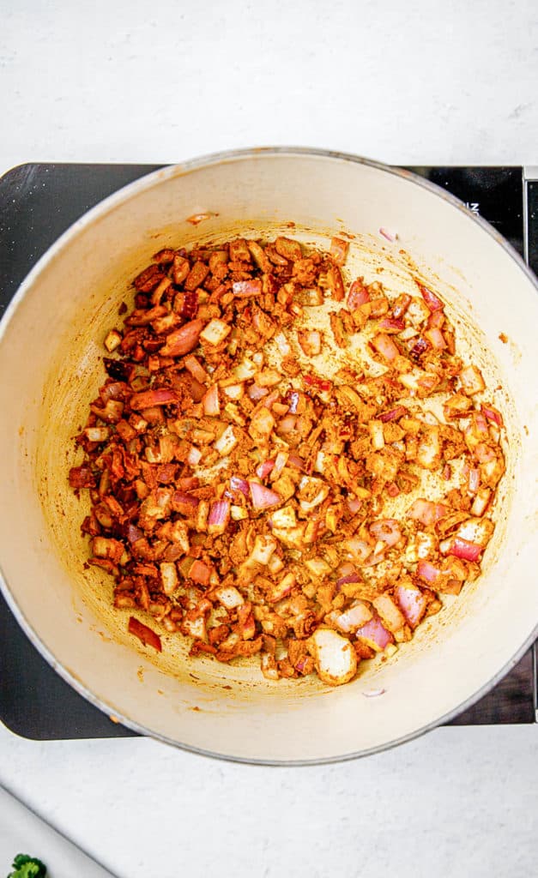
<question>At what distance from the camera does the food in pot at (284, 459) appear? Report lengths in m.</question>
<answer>Looks like 0.510 m.</answer>
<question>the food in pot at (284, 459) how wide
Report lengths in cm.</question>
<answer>The food in pot at (284, 459): about 19.3 cm.</answer>
